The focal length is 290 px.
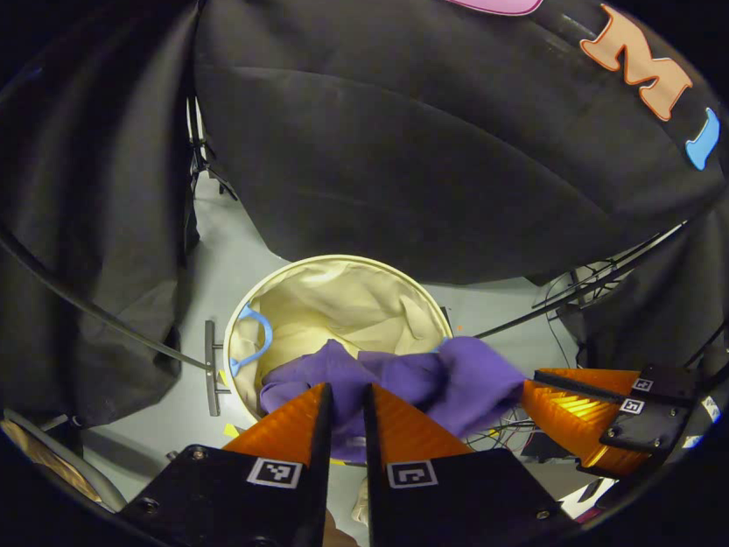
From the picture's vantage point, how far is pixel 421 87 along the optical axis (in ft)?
1.296

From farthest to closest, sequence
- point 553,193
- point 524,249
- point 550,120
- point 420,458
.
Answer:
point 524,249, point 553,193, point 550,120, point 420,458

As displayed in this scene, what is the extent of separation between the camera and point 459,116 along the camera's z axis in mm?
430

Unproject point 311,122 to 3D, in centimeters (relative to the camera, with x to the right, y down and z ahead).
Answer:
(-10.7, -35.2, 48.8)

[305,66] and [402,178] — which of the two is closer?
[305,66]

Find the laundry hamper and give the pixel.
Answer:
[336, 259]

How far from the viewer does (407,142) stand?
502 mm

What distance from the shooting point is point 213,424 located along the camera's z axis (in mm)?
667

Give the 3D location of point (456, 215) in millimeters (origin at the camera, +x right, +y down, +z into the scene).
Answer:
(227, -159, 648)

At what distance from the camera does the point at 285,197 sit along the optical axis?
2.262 feet

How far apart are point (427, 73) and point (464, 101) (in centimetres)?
9.2

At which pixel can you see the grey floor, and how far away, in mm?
(213,271), 907 mm

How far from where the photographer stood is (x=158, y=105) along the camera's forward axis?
0.348 meters

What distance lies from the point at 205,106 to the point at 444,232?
0.703 metres

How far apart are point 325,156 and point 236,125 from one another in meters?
0.229

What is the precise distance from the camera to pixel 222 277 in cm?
90.9

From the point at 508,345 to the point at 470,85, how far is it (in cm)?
107.2

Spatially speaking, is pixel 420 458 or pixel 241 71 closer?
pixel 420 458

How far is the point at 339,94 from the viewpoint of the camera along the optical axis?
0.427 meters
